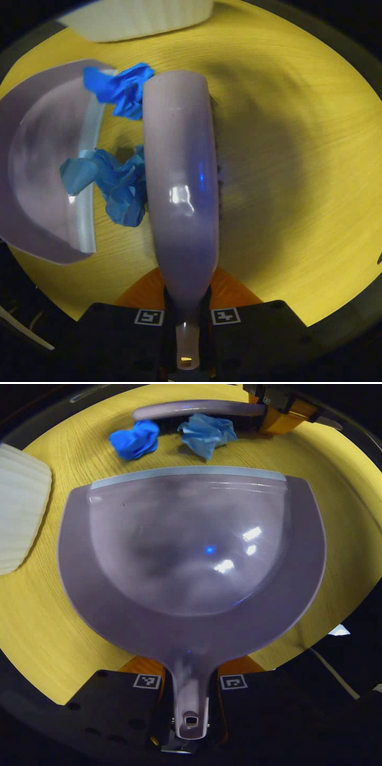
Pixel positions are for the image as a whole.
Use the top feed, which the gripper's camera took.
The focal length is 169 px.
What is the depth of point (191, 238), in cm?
7.7
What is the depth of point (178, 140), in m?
0.072
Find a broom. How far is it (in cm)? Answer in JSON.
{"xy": [182, 175], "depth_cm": 7.4}
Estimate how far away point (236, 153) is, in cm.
11.9
